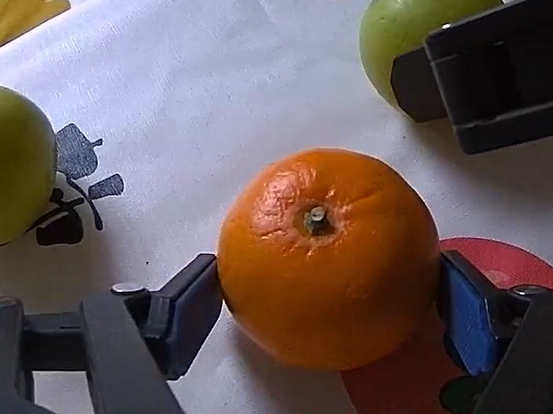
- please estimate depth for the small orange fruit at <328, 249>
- That's 0.125 m.
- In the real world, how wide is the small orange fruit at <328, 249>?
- Somewhere near 0.053 m.
